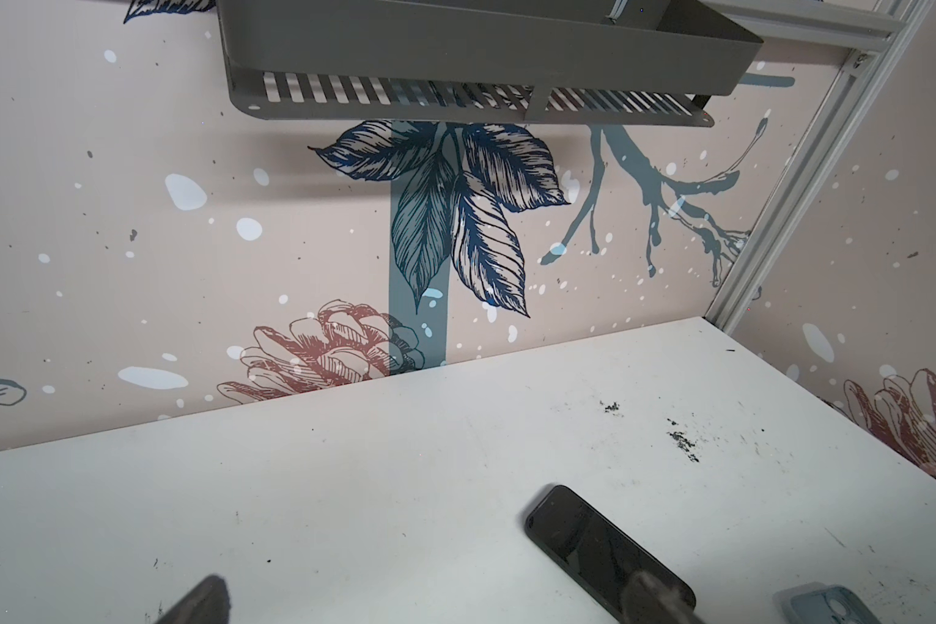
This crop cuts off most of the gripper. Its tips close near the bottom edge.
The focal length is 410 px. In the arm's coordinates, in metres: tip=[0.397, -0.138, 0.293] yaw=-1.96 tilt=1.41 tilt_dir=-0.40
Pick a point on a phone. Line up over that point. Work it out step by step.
Phone: at (584, 543)
Where the gripper would land: below the image
Gap right in the image ≈ 0.179 m
Gap up in the image ≈ 0.178 m
Image right, in the arm's axes = (cos(yaw), sin(yaw)) = (cos(-1.96), sin(-1.96)) = (-0.379, -0.925)
Image up, in the arm's axes = (-sin(yaw), cos(yaw)) = (0.925, -0.379)
Move = gap right * image right + gap up * image up = 0.179 * (-0.379, -0.925) + 0.178 * (0.925, -0.379) = (0.097, -0.233) m
Target = tip + move = (0.397, -0.138) + (0.097, -0.233) = (0.494, -0.371) m
Length of the move = sqrt(0.097^2 + (-0.233)^2) = 0.252 m
Lined up before moving (within 0.02 m)? 0.252 >= 0.02, so no
